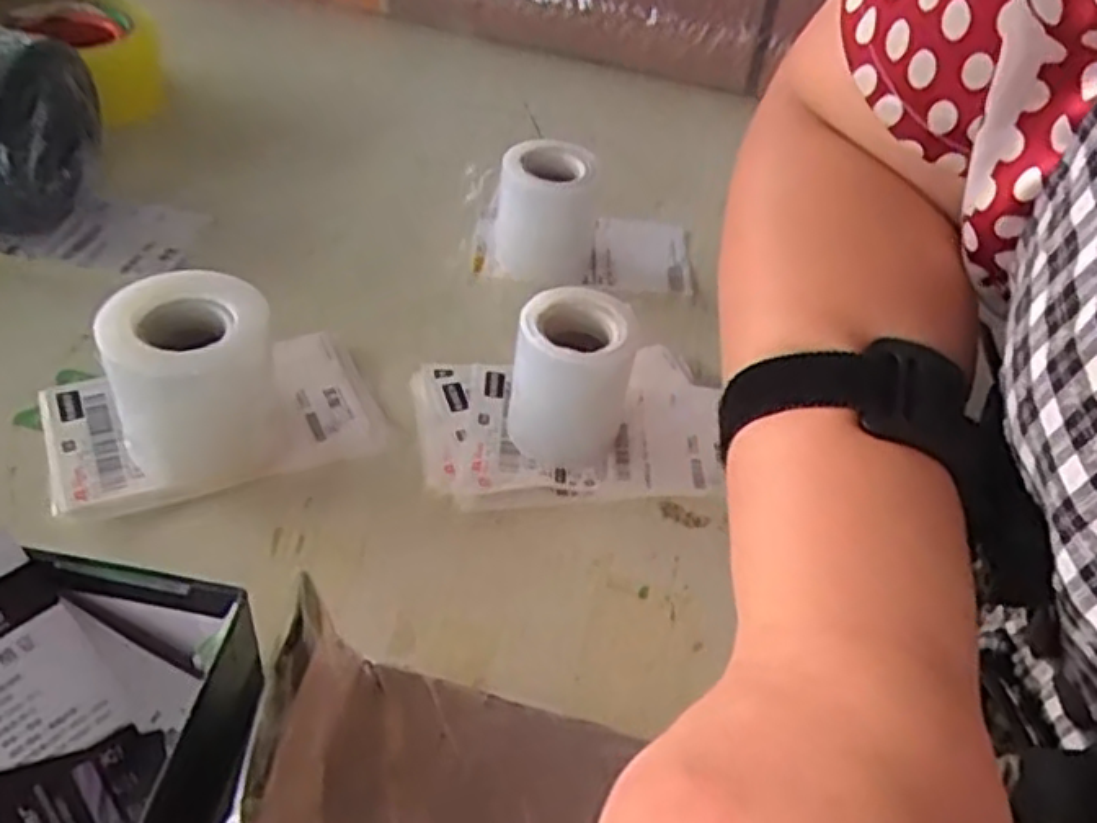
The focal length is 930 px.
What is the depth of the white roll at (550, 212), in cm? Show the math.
Edge pixels: (543, 138), (544, 285)
True size ≈ 8.5 cm
Size in the image = √((544 - 543)² + (285 - 138)²) = 147 px
Distance from the camera = focal length · true size / size in the image = 930 · 8.5 / 147 = 53.8 cm
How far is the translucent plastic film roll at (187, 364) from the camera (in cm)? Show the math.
Edge pixels: (185, 269), (185, 487)
True size ≈ 9.3 cm
Size in the image = 487 - 269 = 218 px
Distance from the camera = focal length · true size / size in the image = 930 · 9.3 / 218 = 39.7 cm
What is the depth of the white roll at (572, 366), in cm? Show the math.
Edge pixels: (583, 286), (559, 468)
True size ≈ 8.3 cm
Size in the image = √((583 - 559)² + (468 - 286)²) = 184 px
Distance from the camera = focal length · true size / size in the image = 930 · 8.3 / 184 = 42.0 cm
